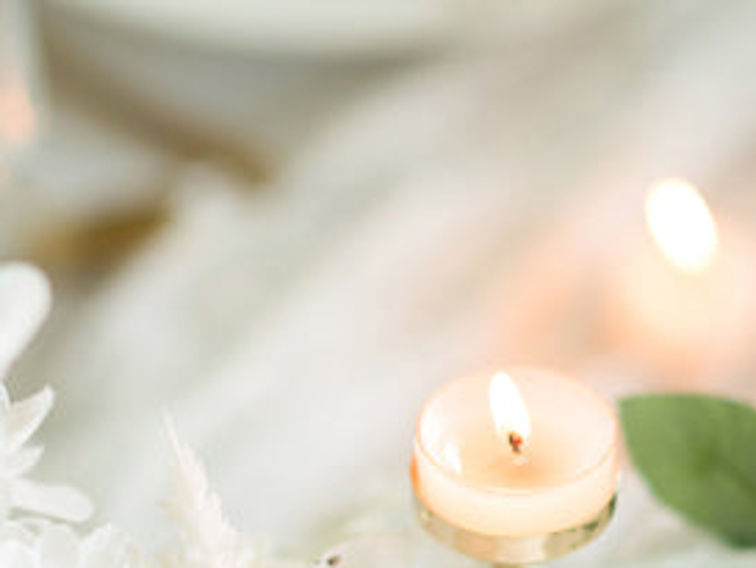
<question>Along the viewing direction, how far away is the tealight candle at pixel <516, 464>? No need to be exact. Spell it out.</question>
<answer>four hundred ninety millimetres</answer>
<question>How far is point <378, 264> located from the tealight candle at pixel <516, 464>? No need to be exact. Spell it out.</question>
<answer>three hundred fifty-seven millimetres</answer>
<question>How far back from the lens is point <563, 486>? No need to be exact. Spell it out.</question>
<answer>four hundred seventy-eight millimetres</answer>
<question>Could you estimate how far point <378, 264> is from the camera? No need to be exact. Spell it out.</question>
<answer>eight hundred thirty-six millimetres</answer>
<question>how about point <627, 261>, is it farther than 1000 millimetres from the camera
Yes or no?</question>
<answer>no</answer>
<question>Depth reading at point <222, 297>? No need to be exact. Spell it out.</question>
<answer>eight hundred thirty-three millimetres</answer>
